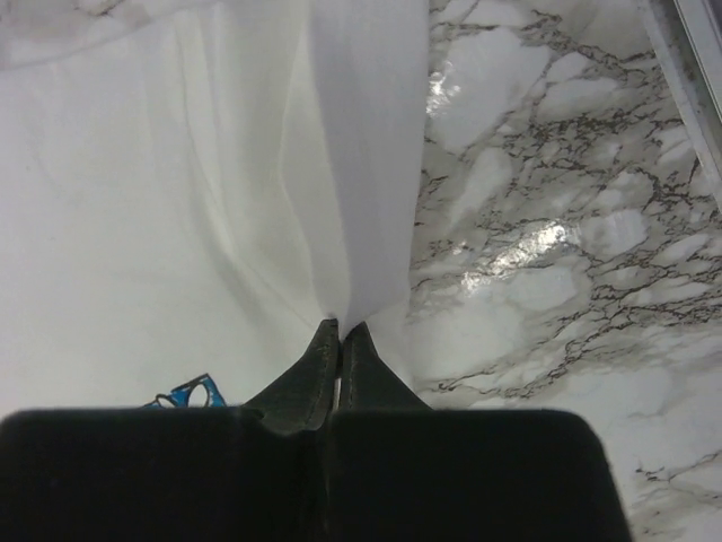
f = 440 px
Quick one: the surface at x=666, y=171 nearer the lens than the surface at x=661, y=368? -> yes
What's the distance to the surface at x=588, y=86 from the camera position, in millimetres? No need to be exact. Spell it out. -> one hundred ninety-three millimetres
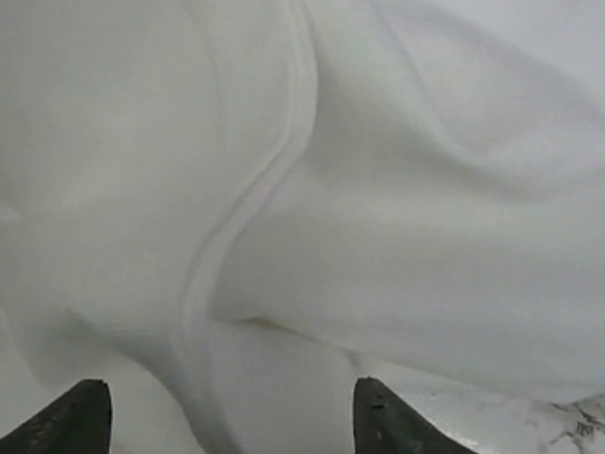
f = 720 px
Quick one: the surface at x=221, y=77 nearer the lens than the surface at x=248, y=383? -> yes
What's the distance to the surface at x=381, y=352 from the camera position, in millimetres? No need to be exact. Spell it out. -> two hundred millimetres
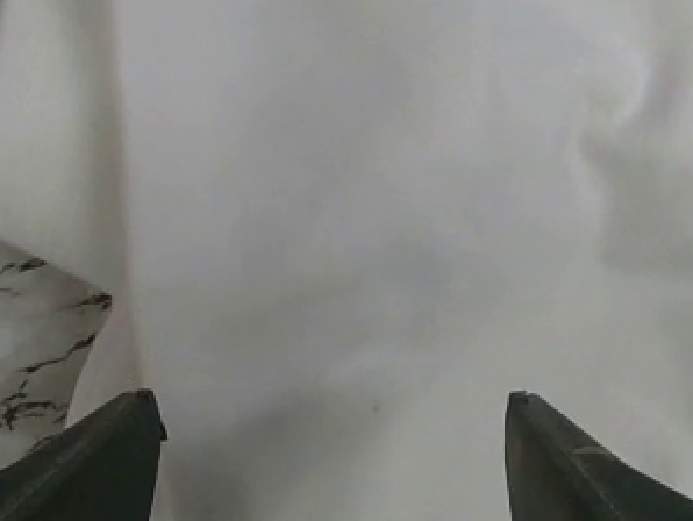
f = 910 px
Quick one: the surface at x=324, y=36 nearer the lens than the surface at x=75, y=489? -> no
What's the distance to the surface at x=515, y=159 from the camera position, in millimetres? No need to be exact. Spell it out. -> one hundred eighty-three millimetres
